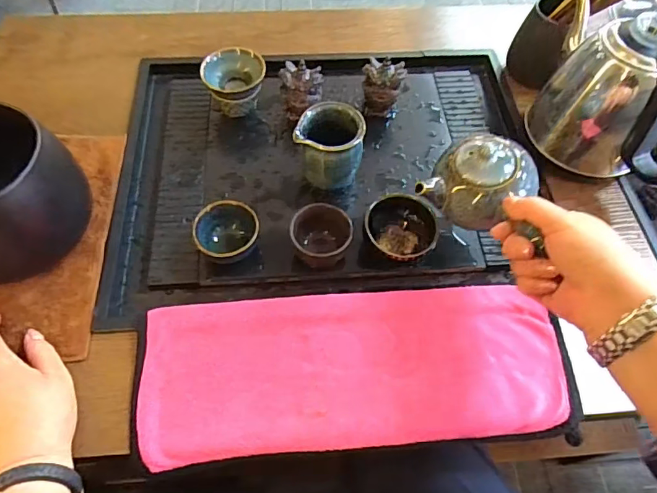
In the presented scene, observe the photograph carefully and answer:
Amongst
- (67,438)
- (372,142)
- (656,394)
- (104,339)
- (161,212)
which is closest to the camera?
(656,394)

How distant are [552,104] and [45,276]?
56.5 cm

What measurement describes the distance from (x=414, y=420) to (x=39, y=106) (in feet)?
1.802

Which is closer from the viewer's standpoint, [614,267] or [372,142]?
[614,267]

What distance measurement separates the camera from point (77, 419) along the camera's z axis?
39.7 centimetres

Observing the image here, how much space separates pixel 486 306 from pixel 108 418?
1.159ft

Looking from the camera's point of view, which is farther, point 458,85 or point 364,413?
point 458,85

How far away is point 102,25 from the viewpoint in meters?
0.673

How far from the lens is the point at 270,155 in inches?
22.38

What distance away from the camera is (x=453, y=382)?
421mm

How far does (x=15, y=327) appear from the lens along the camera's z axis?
1.425ft

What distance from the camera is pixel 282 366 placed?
421 mm

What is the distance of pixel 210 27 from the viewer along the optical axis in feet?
2.234

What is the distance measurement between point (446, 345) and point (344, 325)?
9.6cm

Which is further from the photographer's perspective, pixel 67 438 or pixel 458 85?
pixel 458 85

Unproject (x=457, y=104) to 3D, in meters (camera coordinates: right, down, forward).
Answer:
(0.167, -0.184, 0.617)

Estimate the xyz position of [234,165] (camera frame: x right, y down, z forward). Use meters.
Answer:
(-0.110, -0.095, 0.556)

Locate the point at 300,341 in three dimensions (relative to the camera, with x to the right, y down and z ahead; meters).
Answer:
(-0.026, 0.087, 0.433)

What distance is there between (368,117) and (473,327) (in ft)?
0.979

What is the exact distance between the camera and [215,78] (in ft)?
1.852

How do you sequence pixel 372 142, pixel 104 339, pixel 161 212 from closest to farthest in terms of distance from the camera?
pixel 104 339 → pixel 161 212 → pixel 372 142

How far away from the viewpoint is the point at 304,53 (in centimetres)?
66.1

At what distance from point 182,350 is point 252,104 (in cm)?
32.6
